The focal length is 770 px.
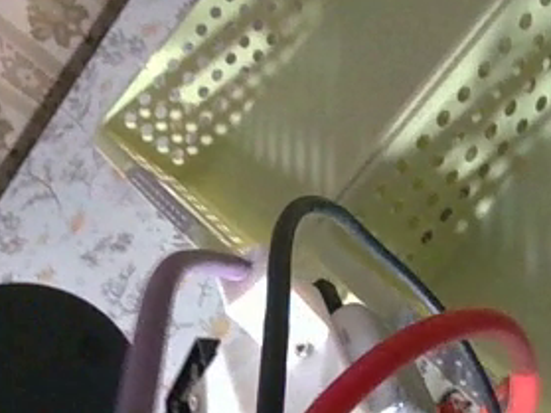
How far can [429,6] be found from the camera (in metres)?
0.499

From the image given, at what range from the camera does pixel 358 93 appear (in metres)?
0.497

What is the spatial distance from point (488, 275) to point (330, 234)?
0.088 meters

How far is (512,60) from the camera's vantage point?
0.371 m

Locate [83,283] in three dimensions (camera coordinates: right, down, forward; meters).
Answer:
(-0.143, 0.058, 0.571)

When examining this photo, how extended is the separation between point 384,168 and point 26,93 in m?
0.528

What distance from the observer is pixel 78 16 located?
79.3cm

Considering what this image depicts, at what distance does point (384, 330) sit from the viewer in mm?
233

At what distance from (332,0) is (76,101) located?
0.896 ft

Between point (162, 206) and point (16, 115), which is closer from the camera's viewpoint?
point (162, 206)

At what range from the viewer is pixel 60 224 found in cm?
62.5

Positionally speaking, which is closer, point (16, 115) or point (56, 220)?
point (56, 220)

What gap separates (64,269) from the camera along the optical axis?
23.38 inches

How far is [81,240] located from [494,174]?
333 millimetres

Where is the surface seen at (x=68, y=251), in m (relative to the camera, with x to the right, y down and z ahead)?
(-0.163, 0.036, 0.602)

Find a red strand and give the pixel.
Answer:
(403, 338)

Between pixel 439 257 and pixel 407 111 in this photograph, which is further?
pixel 439 257

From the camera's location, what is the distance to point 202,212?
431 mm

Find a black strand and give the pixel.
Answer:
(281,319)
